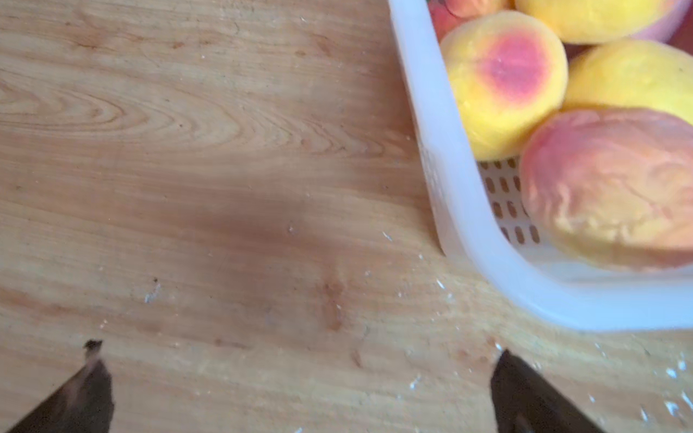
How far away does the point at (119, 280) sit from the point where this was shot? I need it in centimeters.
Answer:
20.1
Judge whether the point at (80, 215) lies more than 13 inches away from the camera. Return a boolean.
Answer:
false
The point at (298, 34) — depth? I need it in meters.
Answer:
0.278
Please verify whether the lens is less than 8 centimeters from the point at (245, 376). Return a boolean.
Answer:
false
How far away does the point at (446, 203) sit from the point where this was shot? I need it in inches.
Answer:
5.5
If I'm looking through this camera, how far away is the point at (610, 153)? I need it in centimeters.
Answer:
17.0
